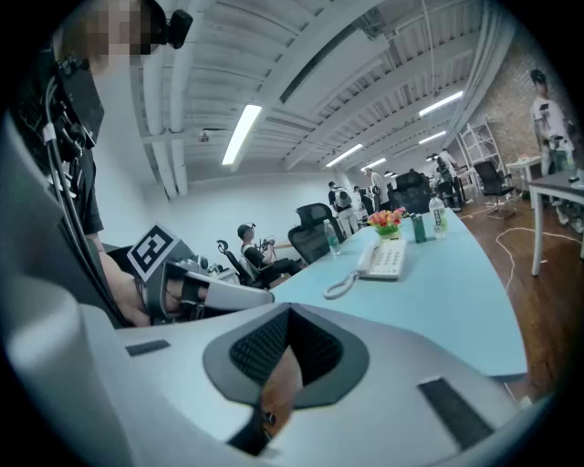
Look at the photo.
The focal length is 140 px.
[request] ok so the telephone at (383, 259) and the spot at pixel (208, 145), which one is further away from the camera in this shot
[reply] spot at pixel (208, 145)
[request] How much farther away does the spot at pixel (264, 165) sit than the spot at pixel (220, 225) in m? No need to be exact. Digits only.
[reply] 0.8
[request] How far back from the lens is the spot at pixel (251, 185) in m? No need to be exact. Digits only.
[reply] 3.1
